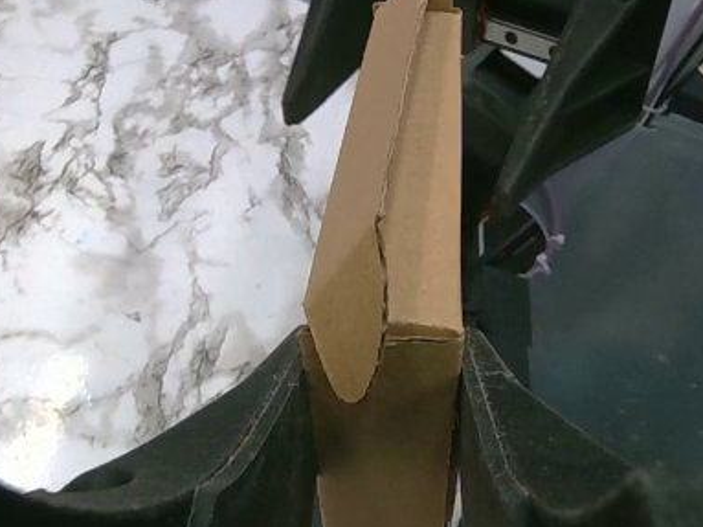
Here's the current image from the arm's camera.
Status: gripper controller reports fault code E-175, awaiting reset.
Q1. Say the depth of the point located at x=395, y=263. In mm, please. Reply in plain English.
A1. The estimated depth of the point located at x=395, y=263 from the camera is 121 mm.

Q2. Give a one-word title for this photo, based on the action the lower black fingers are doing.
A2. Gripping

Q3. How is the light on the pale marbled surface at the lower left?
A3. Bright, with a glare spot

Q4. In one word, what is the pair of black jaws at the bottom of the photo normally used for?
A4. Grasping

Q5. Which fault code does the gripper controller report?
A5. Fault code E-175

